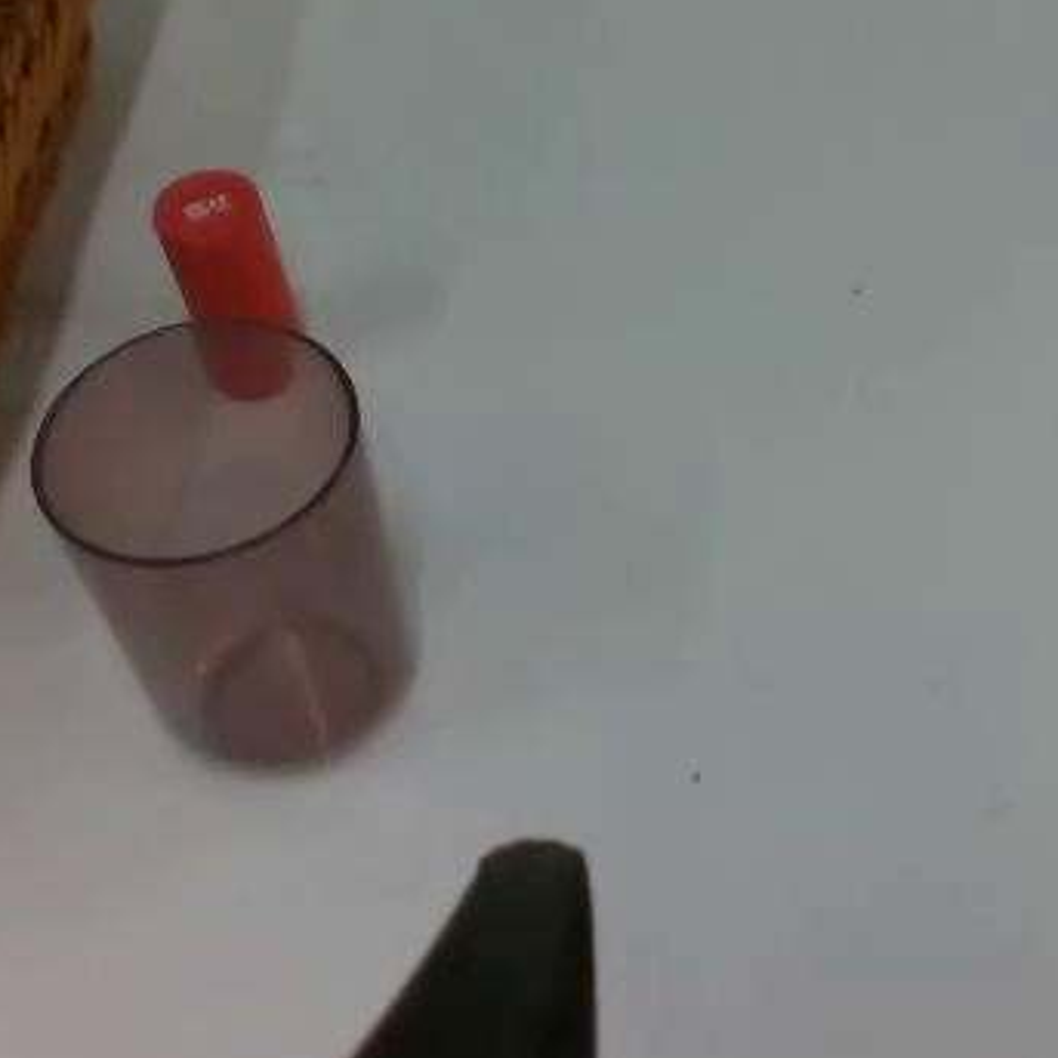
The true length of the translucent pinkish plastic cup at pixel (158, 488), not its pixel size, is 10.6 cm.
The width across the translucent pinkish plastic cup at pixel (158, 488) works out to 6.2 cm.
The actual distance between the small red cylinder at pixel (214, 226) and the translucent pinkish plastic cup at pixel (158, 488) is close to 9.1 cm.
